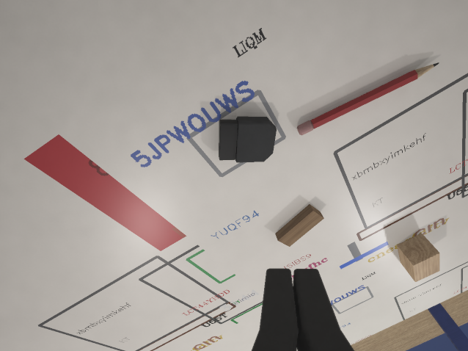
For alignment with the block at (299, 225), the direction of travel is right.
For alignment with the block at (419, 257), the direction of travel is right.
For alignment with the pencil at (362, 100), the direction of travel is right.
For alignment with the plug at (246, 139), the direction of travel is left.
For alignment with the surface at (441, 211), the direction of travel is right.
